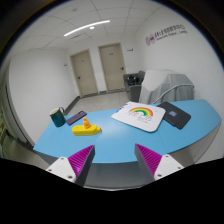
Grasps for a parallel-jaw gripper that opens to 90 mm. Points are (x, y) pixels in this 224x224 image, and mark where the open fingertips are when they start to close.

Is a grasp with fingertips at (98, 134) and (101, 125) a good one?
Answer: No

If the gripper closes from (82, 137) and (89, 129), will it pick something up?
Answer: No

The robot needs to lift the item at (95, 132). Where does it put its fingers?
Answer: [[82, 124], [91, 122]]

